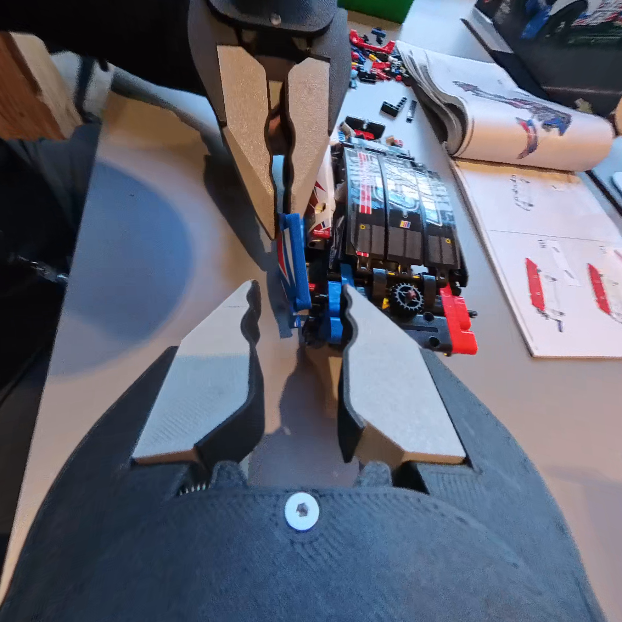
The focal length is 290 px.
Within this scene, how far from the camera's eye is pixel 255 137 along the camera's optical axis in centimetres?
15.9

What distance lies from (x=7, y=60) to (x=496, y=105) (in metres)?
1.070

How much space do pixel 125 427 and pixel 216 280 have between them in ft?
0.497

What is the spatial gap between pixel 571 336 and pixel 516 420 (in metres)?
0.108

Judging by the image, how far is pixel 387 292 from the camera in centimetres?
17.3

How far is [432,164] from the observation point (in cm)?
33.6

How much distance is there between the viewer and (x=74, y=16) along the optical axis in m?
0.219

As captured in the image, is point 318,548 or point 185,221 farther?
point 185,221

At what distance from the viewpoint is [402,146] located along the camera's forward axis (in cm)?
33.8

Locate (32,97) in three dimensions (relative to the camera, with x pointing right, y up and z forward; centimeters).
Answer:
(-74.6, 57.2, 74.2)

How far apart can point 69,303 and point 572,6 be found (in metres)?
0.788

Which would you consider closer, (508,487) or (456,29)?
(508,487)

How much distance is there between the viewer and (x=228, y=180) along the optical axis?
10.01 inches

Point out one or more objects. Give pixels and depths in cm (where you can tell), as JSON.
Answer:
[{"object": "open instruction booklet", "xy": [549, 251], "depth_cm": 30.4}, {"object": "blue beam", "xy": [334, 306]}]

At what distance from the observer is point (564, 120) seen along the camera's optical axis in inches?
13.49

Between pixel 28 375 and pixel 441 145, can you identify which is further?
pixel 441 145

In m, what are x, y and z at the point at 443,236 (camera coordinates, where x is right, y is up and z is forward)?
(0.082, 0.047, 0.184)

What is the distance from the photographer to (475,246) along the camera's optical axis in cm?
28.7
